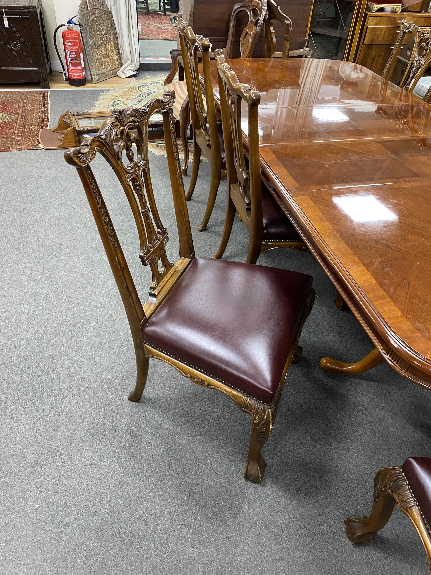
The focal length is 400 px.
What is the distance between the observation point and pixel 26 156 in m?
2.83

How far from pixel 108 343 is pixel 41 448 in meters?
0.46

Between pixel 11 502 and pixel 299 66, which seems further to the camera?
pixel 299 66

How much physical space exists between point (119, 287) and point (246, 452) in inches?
27.5

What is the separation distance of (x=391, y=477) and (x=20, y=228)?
2100 mm

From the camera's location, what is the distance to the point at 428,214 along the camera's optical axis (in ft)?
3.84

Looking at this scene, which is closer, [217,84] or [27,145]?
[217,84]

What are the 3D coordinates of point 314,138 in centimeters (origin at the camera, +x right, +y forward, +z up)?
(39, 159, 58)

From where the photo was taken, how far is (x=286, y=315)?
1178 millimetres

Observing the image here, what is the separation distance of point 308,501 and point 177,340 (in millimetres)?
644

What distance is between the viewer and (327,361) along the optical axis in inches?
61.7

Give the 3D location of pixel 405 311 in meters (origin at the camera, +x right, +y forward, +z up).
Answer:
(0.41, 0.88, -0.05)

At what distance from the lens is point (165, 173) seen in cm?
275

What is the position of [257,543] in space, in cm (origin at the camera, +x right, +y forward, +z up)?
(12, 114, -72)

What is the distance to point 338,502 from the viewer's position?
48.4 inches

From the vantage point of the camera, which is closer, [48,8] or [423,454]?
[423,454]

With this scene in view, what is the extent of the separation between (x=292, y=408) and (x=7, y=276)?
1437 millimetres

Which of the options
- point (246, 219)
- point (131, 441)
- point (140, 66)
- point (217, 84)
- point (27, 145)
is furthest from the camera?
point (140, 66)

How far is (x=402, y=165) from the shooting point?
4.65 feet

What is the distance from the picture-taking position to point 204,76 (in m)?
1.67

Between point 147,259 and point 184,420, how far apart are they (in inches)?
24.2

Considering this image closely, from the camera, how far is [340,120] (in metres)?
1.75

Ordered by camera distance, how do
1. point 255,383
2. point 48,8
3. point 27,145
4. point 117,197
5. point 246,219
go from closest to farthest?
point 255,383
point 246,219
point 117,197
point 27,145
point 48,8
